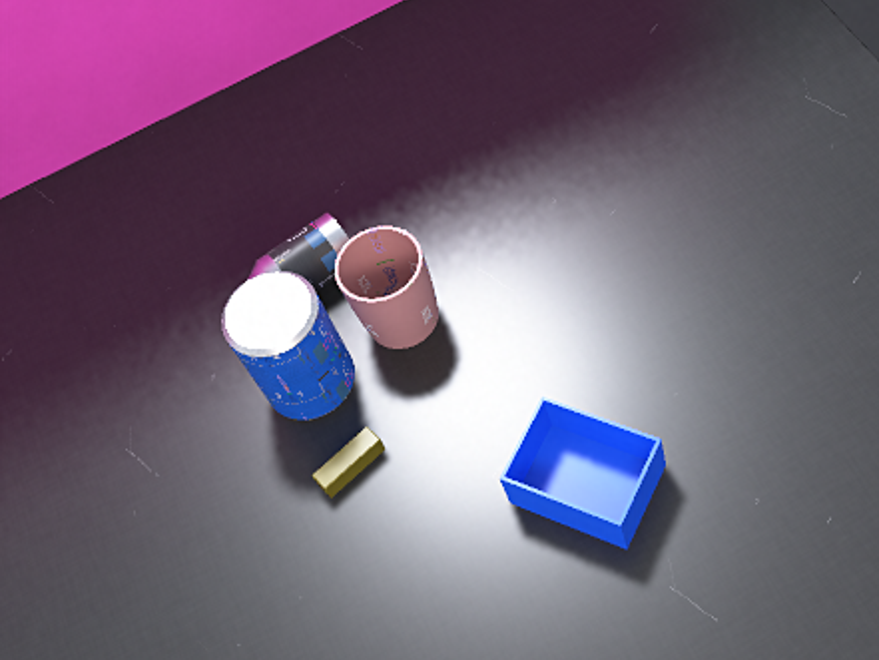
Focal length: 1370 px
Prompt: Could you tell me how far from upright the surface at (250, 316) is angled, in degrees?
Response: 90°

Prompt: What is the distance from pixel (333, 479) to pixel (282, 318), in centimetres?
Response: 12.9 cm

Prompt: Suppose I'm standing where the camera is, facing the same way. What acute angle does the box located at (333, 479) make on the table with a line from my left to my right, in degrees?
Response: 41°

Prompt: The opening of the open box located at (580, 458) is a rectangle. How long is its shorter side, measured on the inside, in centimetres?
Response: 6.6 cm

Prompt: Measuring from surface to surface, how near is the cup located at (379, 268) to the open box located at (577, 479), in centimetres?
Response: 12.7 cm

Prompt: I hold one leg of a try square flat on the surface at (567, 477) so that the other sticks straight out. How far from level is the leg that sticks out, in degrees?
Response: 90°

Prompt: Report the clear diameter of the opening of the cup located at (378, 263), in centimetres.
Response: 6.4 cm

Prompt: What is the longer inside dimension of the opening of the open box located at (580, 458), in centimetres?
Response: 9.0 cm

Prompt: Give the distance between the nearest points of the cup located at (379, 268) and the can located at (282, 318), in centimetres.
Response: 1.8 cm

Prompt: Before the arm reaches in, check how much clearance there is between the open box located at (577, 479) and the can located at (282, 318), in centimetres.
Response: 16.0 cm

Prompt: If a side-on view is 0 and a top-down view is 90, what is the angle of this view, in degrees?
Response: 57°

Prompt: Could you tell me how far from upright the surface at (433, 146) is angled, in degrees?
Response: 90°

